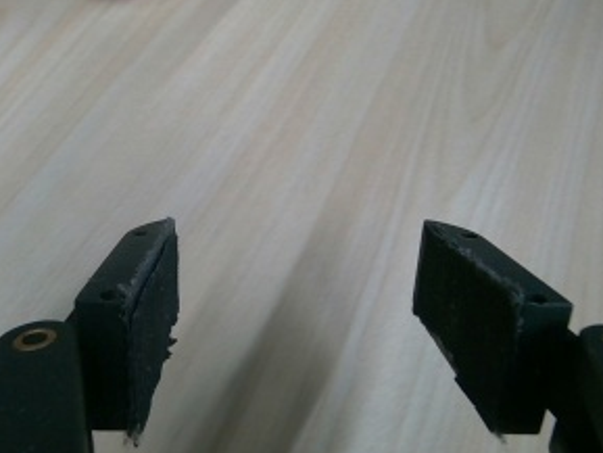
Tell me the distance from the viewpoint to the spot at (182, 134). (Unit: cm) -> About 14.7 cm from the camera.
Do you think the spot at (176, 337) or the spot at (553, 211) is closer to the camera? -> The spot at (176, 337) is nearer the lens.
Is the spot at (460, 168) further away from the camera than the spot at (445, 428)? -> Yes
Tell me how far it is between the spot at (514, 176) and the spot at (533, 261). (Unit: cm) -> Best guess: 3.4 cm.
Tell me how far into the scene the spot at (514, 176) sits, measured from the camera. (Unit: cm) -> It's about 17.6 cm away.
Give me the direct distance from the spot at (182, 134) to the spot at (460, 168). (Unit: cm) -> Roughly 10.0 cm in a straight line.
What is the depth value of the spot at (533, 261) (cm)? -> 16.3 cm from the camera.
